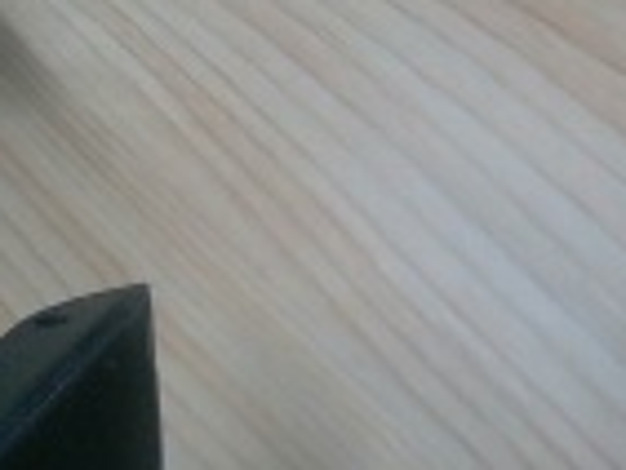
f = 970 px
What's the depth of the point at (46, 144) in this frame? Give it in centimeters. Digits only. 18.0
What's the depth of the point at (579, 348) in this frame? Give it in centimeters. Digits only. 13.2
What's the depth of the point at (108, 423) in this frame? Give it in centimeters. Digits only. 8.5
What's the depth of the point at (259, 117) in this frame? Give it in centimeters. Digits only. 17.3
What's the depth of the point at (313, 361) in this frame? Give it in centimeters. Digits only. 14.0
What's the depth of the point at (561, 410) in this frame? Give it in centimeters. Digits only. 12.7
